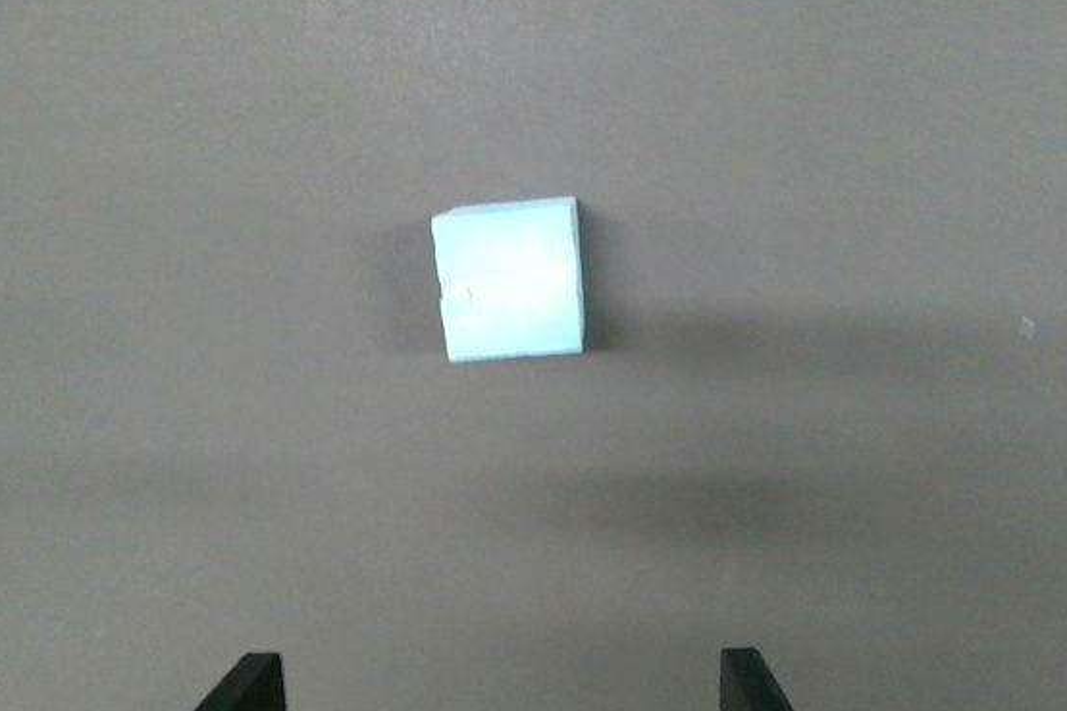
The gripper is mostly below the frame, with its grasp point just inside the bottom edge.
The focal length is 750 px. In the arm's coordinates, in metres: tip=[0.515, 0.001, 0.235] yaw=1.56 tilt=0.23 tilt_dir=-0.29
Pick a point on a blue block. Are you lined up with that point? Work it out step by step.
Blue block: at (505, 255)
Where the gripper would land: (562, 393)
Offset right in the picture ≈ -0.020 m
Offset up in the picture ≈ 0.078 m
Picture right, in the arm's axes = (cos(yaw), sin(yaw)) = (cos(1.56), sin(1.56)) = (0.011, 1.000)
Picture up, in the arm's axes = (-sin(yaw), cos(yaw)) = (-1.000, 0.011)
Move = offset right × picture right + offset up × picture up = -0.020 × (0.011, 1.000) + 0.078 × (-1.000, 0.011) = (-0.078, -0.019) m
Target = tip + move = (0.515, 0.001) + (-0.078, -0.019) = (0.437, -0.018) m
Distance to move = √((-0.078)² + (-0.019)²) = 0.080 m
Lined up (within 0.02 m)? 0.080 ≥ 0.02, so no
